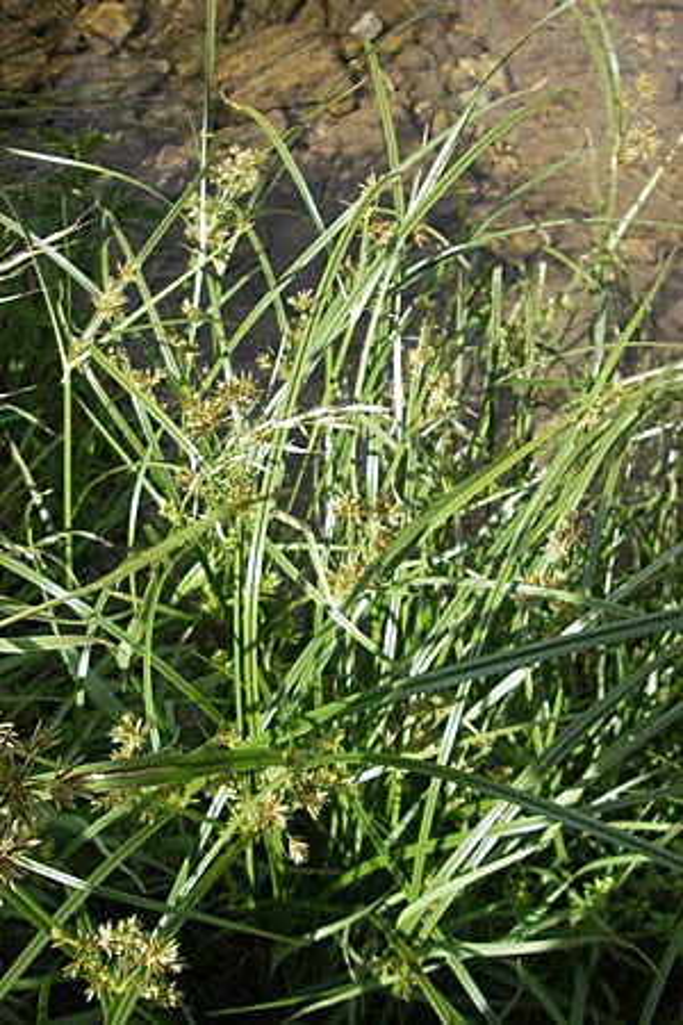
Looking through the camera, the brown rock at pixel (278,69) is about 133.0 in away.
